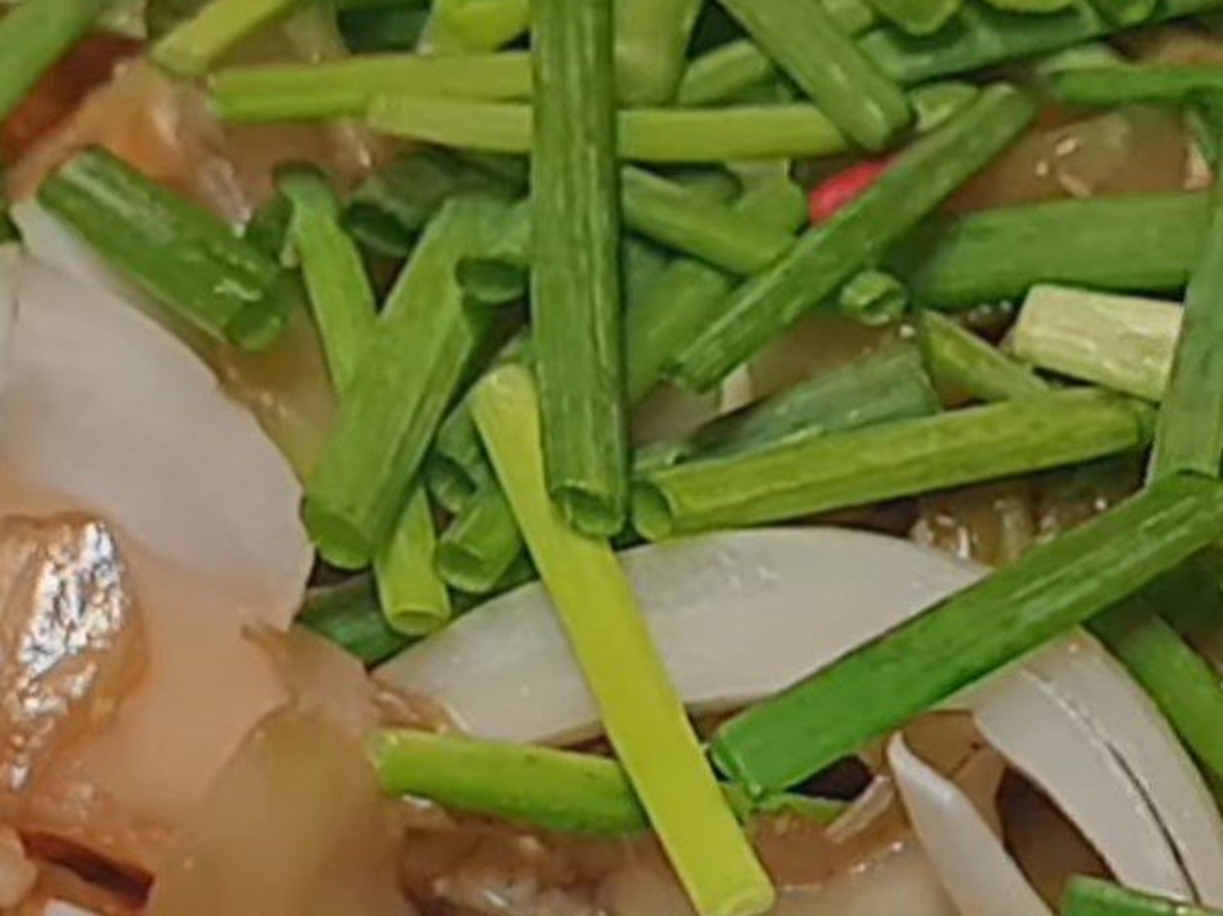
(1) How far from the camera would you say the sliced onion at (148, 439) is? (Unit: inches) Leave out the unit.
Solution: 13.0
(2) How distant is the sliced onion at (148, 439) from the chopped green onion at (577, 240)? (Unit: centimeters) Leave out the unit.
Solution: 3.6
